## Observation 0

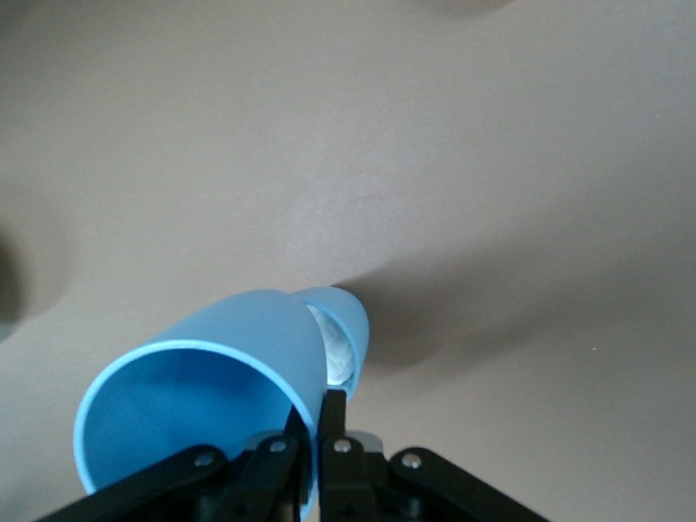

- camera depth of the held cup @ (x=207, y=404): 188mm
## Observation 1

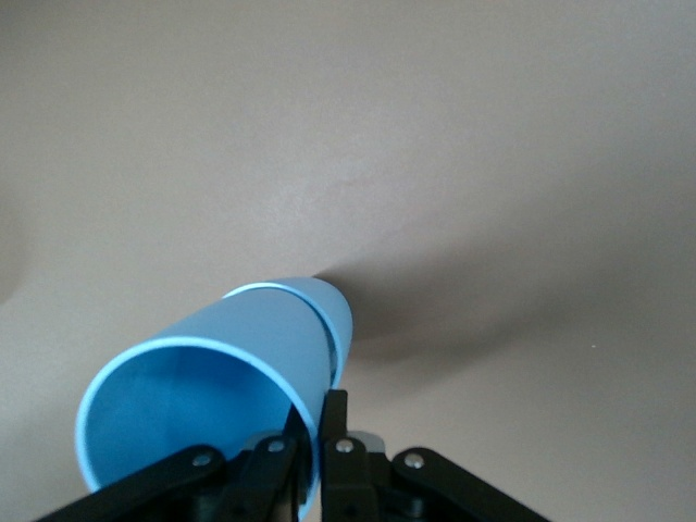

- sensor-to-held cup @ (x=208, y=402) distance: 192mm
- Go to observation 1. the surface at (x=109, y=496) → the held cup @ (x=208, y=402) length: 97mm
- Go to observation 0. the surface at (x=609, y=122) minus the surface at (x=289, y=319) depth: 131mm
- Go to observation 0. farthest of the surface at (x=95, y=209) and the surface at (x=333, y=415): The surface at (x=95, y=209)
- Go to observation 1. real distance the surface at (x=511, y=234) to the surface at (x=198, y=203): 240mm
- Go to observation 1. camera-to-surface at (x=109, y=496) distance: 96mm
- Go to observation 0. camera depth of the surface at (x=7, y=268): 429mm
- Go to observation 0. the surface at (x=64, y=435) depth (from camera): 437mm
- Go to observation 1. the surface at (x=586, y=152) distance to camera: 280mm
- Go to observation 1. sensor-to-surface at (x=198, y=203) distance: 336mm
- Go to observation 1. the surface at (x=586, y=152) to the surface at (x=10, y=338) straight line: 506mm
